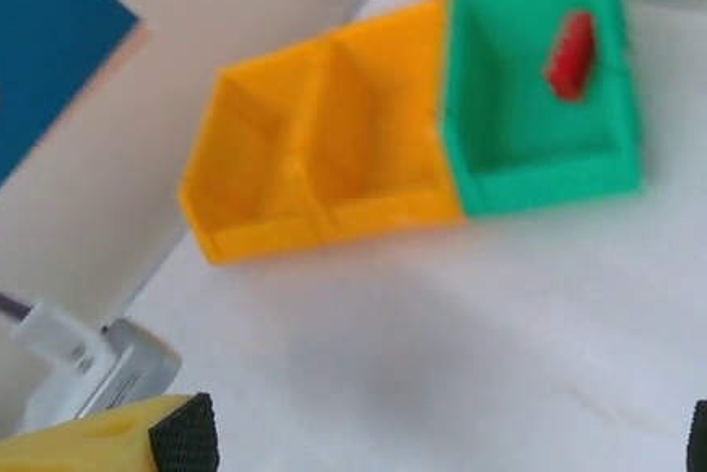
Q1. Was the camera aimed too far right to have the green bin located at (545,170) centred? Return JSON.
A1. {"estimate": "no"}

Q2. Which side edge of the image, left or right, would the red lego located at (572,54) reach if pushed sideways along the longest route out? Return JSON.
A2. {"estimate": "left"}

